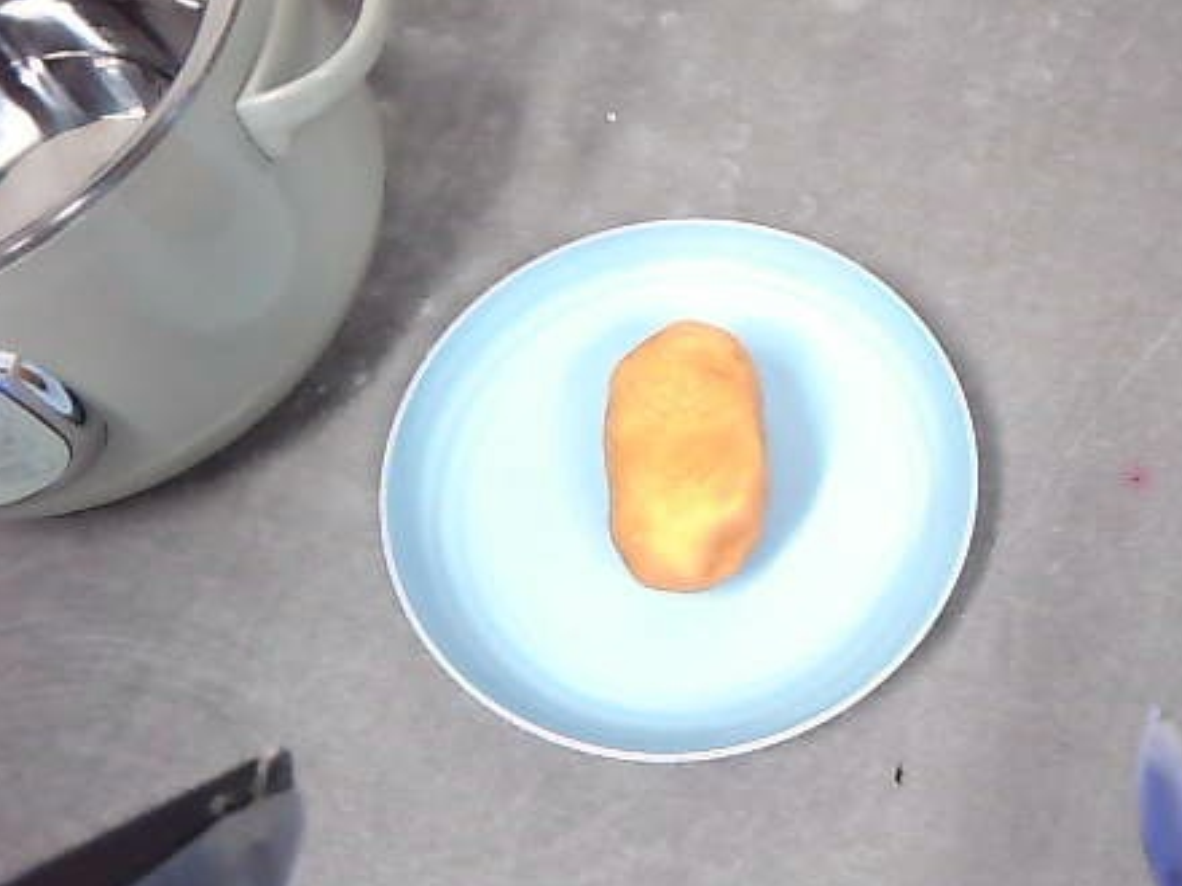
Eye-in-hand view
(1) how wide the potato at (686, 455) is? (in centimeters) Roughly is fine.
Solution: 5
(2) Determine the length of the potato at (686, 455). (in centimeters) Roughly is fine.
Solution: 9
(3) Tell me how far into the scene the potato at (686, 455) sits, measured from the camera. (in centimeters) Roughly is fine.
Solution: 37
